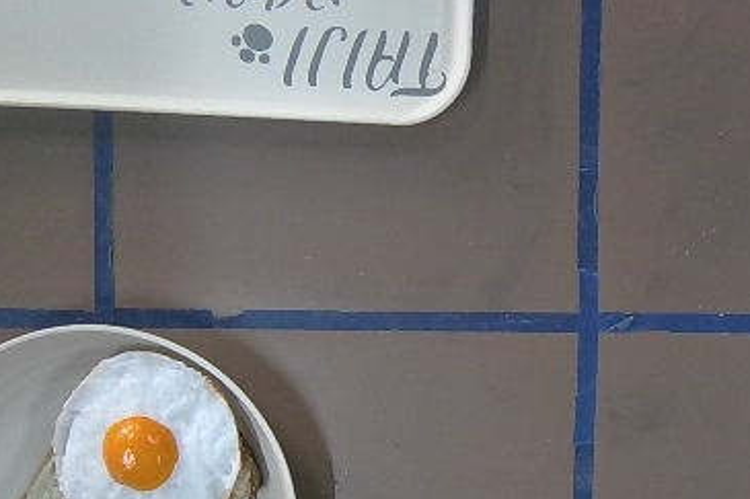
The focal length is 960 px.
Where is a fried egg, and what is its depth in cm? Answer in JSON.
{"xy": [144, 446], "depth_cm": 45.6}
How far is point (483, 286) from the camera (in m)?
0.481
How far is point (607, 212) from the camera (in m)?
0.478
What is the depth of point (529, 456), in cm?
48.7
